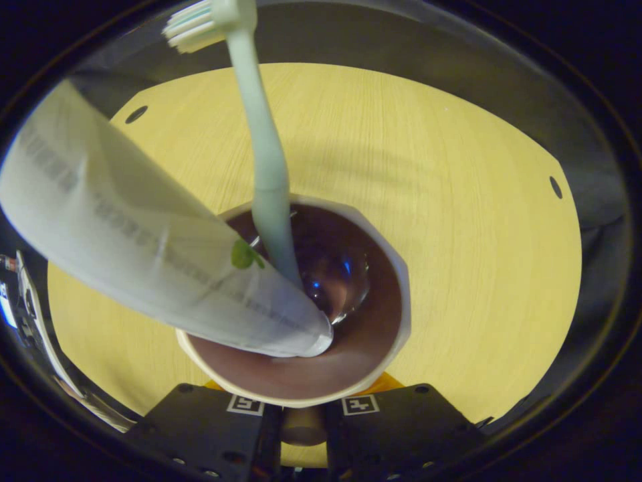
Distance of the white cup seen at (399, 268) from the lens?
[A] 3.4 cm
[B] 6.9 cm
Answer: B
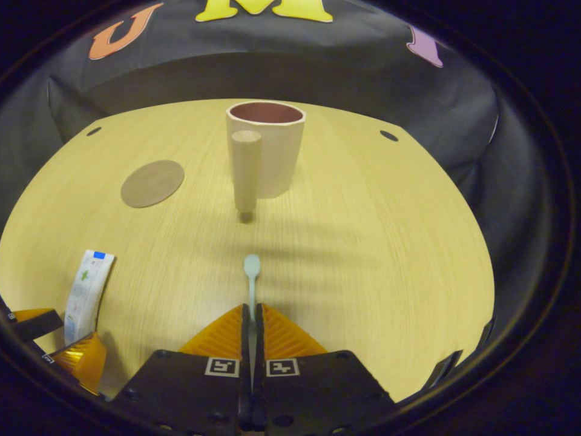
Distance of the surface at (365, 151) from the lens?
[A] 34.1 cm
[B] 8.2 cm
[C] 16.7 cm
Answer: A
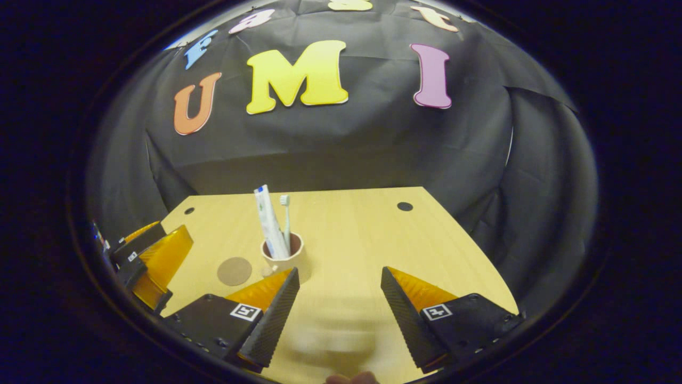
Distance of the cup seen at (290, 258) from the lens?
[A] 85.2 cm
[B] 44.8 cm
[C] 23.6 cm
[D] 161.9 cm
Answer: C
